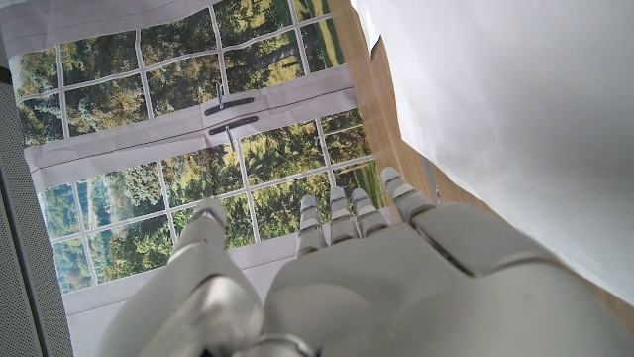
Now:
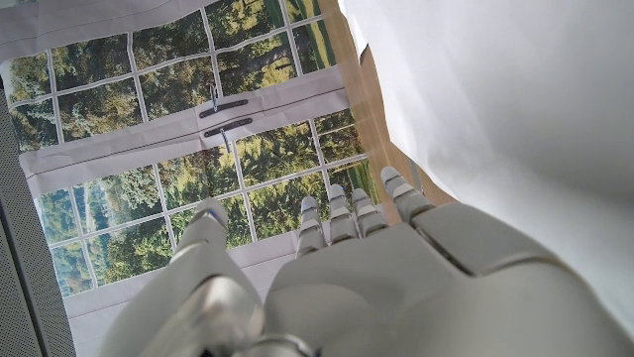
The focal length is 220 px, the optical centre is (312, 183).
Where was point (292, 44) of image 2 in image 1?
[300, 42]
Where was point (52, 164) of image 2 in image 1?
[57, 158]
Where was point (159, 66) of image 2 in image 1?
[166, 63]
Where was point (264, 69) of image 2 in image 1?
[270, 68]
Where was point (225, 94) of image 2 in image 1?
[231, 92]
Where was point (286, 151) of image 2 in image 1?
[292, 150]
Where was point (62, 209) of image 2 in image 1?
[65, 204]
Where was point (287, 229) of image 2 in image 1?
[291, 230]
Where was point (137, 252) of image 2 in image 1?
[138, 250]
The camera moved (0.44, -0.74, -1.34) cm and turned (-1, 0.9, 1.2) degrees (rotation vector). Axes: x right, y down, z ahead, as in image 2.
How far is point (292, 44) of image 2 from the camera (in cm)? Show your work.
Match in image 1: (300, 42)
Lens distortion: small, but non-square pixels can throw off triangulation
Depth by eye: about 54.2 cm
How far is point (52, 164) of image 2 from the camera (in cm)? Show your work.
Match in image 1: (57, 158)
Lens distortion: small
Without the rotation = (57, 158) rotated by (1, -0.9, -1.2) degrees = (48, 159)
Shift in y = 159 - 164 = -5 px, too small to triangulate
Depth by eye: about 52.4 cm
